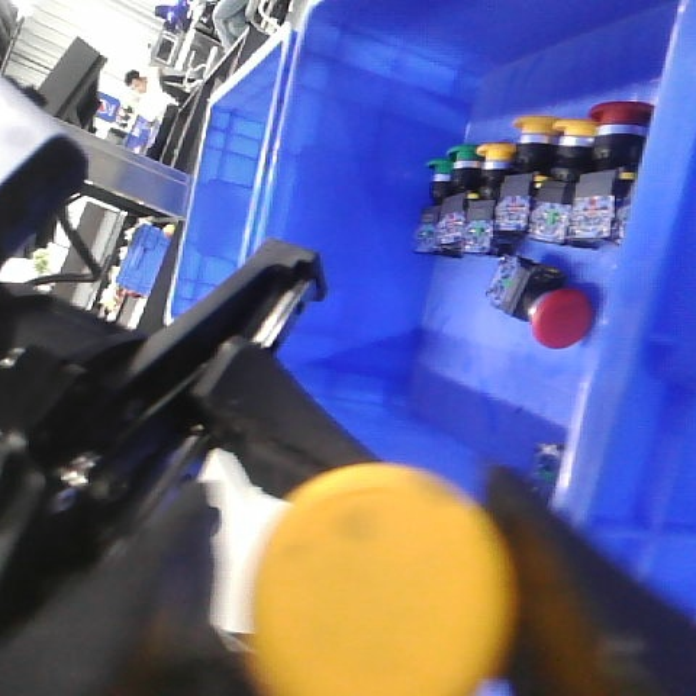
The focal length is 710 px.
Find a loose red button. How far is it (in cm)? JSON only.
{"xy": [556, 312], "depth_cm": 42.9}
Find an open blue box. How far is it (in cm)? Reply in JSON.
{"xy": [366, 219], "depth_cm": 59.5}
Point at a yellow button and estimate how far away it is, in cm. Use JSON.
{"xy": [382, 579], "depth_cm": 9.9}
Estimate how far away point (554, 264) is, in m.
0.478
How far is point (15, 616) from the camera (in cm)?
15.6
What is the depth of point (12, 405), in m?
0.153
